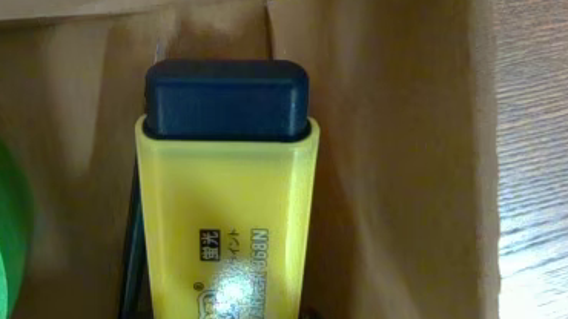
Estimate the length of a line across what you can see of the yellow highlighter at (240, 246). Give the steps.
Actual size: about 2.5 cm
Edges: (148, 246), (304, 246)
Size in pixels = 304 - 148 = 156 px
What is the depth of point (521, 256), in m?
0.215
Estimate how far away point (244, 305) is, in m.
0.080
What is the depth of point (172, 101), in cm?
7.1
